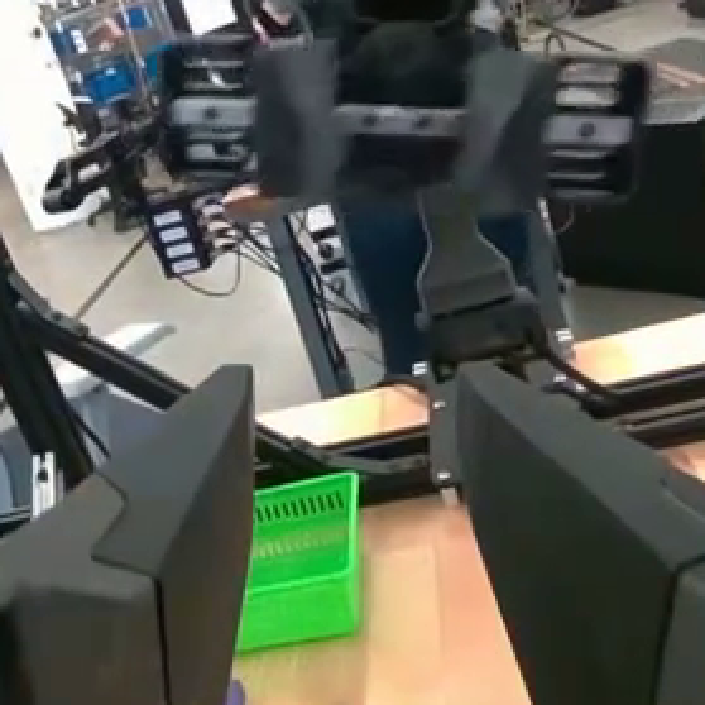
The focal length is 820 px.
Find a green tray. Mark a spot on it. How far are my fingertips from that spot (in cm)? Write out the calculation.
Where the fingertips would meet: pixel (369, 395), depth ≈ 10.9 cm
Green tray: pixel (301, 600), depth ≈ 52.3 cm
Ahead = object depth − fingertip depth = 52.3 − 10.9 = 41.4 cm
Right of the fingertips ≈ -0.3 cm
Down from the fingertips ≈ 20.2 cm
Straight-line distance = √(ahead² + right² + down²) = √(41.4² + (-0.3)² + 20.2²) = 46.1 cm
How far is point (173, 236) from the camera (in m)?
2.037
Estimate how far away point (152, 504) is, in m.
0.066
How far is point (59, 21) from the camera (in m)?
5.045
